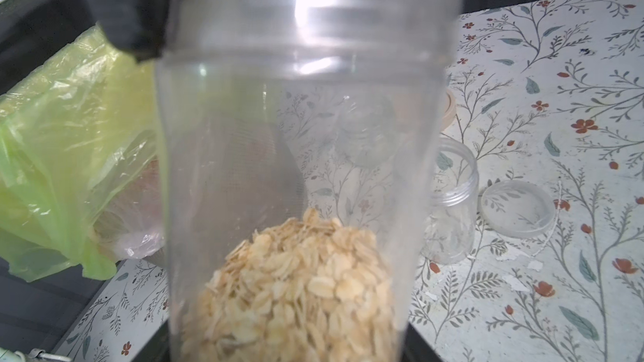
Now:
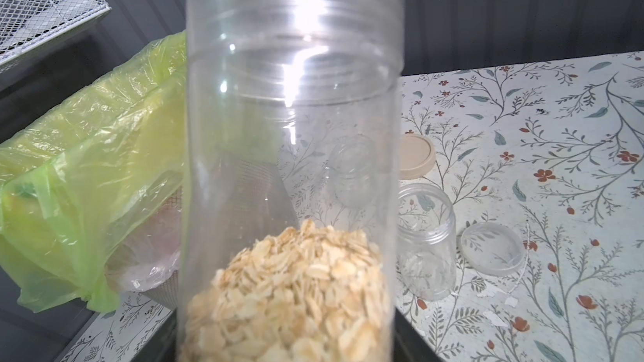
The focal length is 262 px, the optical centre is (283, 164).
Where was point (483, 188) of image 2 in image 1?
[510, 143]
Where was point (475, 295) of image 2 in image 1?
[494, 259]
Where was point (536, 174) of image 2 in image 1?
[574, 125]
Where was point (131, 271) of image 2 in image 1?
[124, 238]
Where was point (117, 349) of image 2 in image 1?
[131, 309]
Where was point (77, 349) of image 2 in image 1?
[95, 308]
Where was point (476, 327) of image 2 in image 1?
[494, 292]
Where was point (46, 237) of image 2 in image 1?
[18, 206]
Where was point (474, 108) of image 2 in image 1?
[503, 52]
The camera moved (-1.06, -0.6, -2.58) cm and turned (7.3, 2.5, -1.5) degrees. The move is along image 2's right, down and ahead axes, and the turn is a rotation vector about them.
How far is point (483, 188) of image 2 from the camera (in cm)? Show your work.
In image 1: (510, 143)
Lens distortion: small
Corrected for the turn = (510, 143) rotated by (-7.3, -2.5, 1.5) degrees = (491, 182)
Parallax in x = 491 - 483 = 8 px, too small to triangulate
Depth ≈ 34.3 cm
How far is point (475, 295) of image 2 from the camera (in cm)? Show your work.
In image 1: (494, 259)
Lens distortion: small, but non-square pixels can throw off triangulation
Depth ≈ 26.9 cm
